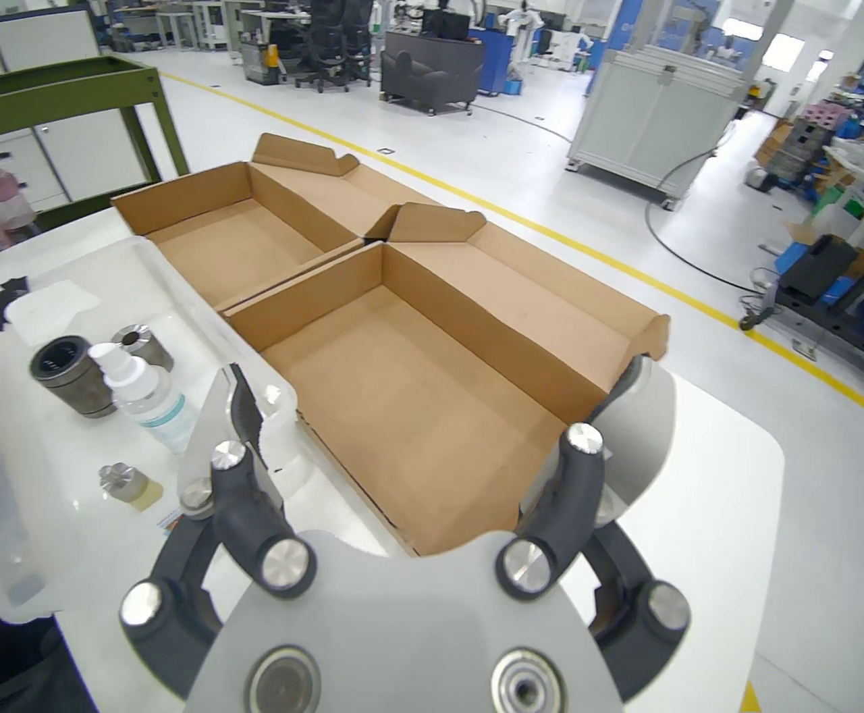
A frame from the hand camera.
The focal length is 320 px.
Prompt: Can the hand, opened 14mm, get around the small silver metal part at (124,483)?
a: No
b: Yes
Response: a

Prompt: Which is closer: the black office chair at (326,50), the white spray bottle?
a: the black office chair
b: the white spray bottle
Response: b

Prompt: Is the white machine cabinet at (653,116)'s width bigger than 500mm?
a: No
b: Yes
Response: b

